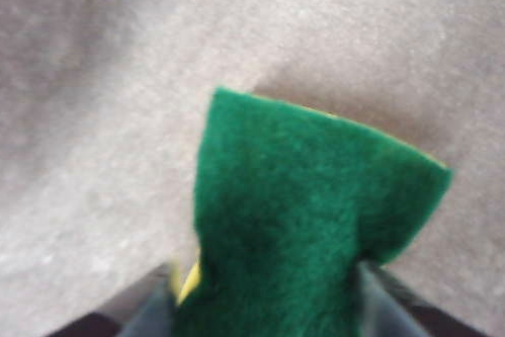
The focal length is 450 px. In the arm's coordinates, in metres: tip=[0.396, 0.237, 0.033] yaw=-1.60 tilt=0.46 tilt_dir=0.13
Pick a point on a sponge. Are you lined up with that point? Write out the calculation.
Sponge: pixel (290, 276)
Going straight down, the gripper lands at: (267, 270)
Gap right in the picture: about 0.007 m
Gap up in the picture: about 0.000 m
Picture right, in the arm's axes = (cos(yaw), sin(yaw)) = (cos(-1.60), sin(-1.60)) = (-0.029, -1.000)
Picture up, in the arm's axes = (-sin(yaw), cos(yaw)) = (1.000, -0.029)
Move = gap right * picture right + gap up * picture up = 0.007 * (-0.029, -1.000) + 0.000 * (1.000, -0.029) = (0.000, -0.007) m
Goal = tip + move = (0.396, 0.237) + (0.000, -0.007) = (0.396, 0.230) m
Distance to move = sqrt(0.000^2 + (-0.007)^2) = 0.007 m
Lined up (within 0.02 m)? 0.007 < 0.02, so yes
